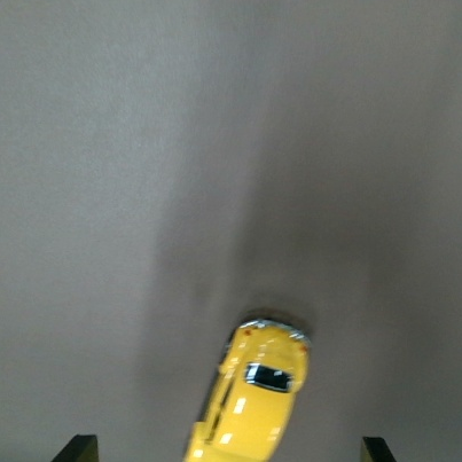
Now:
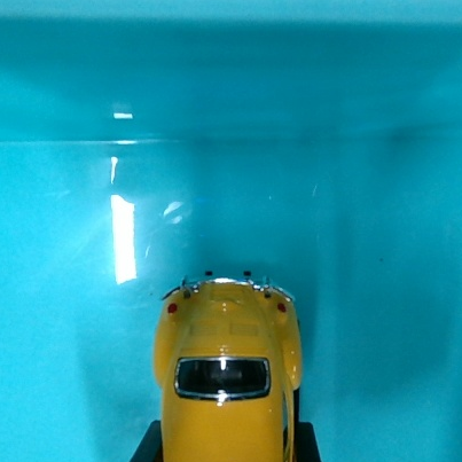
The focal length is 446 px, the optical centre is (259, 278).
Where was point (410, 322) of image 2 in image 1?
out of view
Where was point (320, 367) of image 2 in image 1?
out of view
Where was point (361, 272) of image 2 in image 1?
out of view
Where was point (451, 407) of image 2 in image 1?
out of view
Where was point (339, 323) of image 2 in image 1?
out of view
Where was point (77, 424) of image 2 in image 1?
out of view
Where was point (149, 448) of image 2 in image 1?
on the gripper
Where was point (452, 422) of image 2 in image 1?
out of view
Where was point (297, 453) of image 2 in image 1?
on the gripper
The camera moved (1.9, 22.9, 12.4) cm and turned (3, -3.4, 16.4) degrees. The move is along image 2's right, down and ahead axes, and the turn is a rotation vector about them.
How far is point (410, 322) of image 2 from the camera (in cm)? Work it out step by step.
In image 1: out of view, so can't triangulate
Depth ~ 17.8 cm
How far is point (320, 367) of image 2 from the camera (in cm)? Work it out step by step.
In image 1: out of view, so can't triangulate
Depth ~ 17.8 cm
